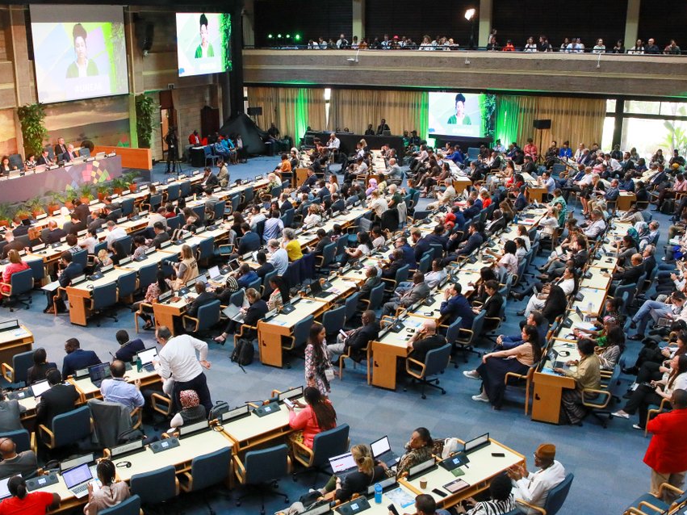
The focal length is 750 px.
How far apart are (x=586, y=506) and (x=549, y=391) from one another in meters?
1.91

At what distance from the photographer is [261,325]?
1158cm

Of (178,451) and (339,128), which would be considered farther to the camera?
(339,128)

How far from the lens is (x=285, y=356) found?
38.6ft

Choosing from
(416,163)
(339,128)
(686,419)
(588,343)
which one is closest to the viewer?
(686,419)

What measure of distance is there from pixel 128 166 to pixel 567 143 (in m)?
15.6

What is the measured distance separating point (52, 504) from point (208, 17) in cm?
2552

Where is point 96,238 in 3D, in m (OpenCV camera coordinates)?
(-5.29, -0.41, 15.96)

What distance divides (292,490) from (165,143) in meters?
23.2

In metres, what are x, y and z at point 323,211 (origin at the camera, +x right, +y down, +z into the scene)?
(-0.50, -1.13, 18.28)

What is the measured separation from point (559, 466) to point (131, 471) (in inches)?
166

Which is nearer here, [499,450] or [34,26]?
[499,450]

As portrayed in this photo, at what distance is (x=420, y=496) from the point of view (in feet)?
21.2

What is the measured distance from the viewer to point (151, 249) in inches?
591

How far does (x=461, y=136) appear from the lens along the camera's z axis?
2988 cm

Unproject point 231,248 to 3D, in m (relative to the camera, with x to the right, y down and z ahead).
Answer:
(-2.45, -0.20, 16.31)

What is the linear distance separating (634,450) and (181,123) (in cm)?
2467

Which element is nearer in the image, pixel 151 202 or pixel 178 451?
pixel 178 451

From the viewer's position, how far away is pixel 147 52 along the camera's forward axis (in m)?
27.6

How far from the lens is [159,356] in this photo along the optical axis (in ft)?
29.9

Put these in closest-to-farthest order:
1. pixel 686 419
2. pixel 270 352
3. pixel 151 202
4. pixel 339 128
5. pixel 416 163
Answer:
pixel 686 419 < pixel 270 352 < pixel 151 202 < pixel 416 163 < pixel 339 128

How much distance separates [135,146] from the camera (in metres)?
27.4

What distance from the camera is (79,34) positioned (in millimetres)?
23940
